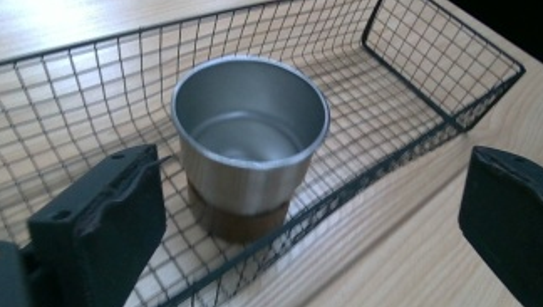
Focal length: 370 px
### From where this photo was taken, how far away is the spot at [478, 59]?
16.5 inches

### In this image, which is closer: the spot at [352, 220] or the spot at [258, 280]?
the spot at [258, 280]

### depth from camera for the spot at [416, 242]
9.8 inches

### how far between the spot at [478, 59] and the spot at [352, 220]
11.6 inches

